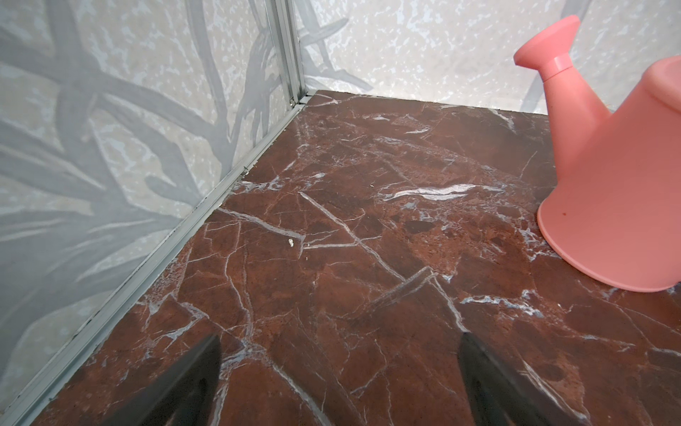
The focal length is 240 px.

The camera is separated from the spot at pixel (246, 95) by 0.373 m.
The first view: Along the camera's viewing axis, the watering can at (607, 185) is 0.156 m out.
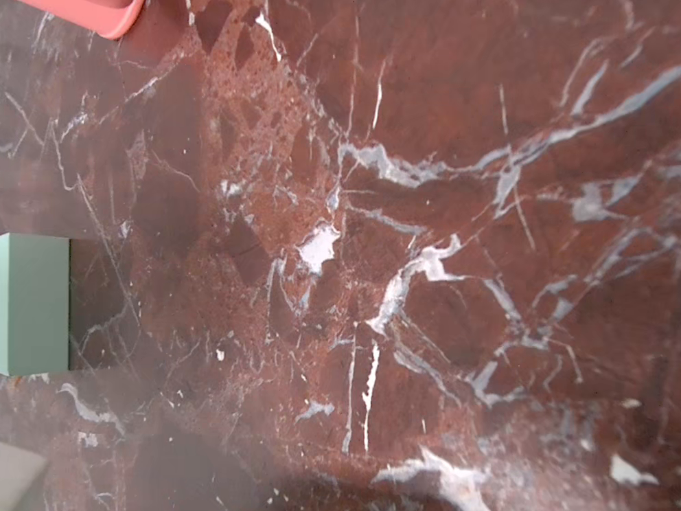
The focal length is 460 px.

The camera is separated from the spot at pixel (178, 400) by 0.246 m.
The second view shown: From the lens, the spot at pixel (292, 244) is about 0.189 m away.
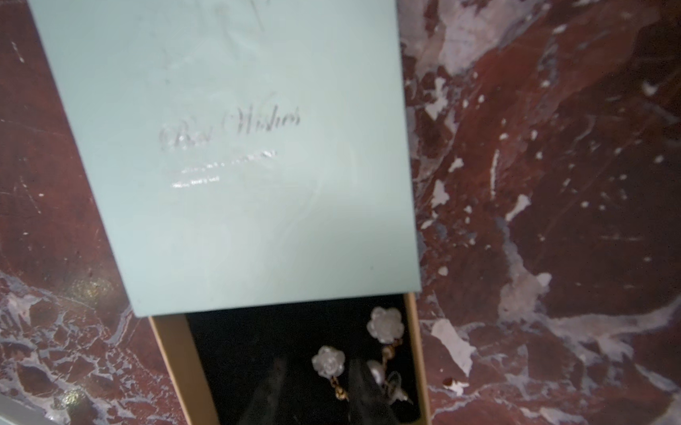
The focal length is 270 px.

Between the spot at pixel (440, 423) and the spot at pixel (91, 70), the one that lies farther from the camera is the spot at pixel (440, 423).
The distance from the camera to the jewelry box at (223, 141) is 0.070 m.
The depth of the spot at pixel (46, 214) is 0.117 m.
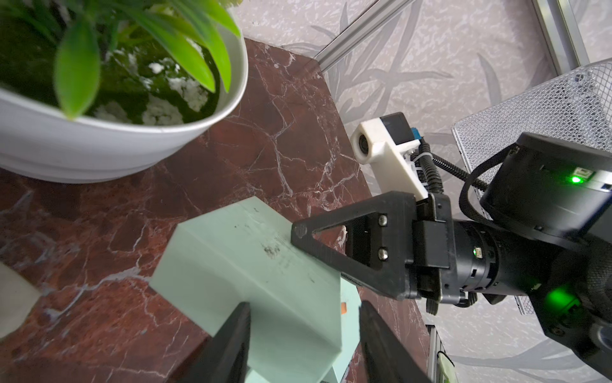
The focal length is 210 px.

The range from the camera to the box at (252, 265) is 0.103 m.
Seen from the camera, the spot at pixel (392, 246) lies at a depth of 0.144 m.
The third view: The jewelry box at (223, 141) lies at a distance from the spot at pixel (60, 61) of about 0.050 m.
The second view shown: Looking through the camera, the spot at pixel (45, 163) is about 0.415 m away.
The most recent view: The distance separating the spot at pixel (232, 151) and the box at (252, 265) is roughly 0.171 m.
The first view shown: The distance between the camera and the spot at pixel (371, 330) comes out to 0.172 m.
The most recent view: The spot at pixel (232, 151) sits 0.245 m from the camera.
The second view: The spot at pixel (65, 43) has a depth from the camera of 0.394 m.
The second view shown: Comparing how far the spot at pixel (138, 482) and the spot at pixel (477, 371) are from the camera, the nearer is the spot at pixel (477, 371).
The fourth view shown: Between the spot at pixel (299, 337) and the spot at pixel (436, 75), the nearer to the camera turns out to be the spot at pixel (299, 337).
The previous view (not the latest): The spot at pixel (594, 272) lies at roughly 0.110 m from the camera.
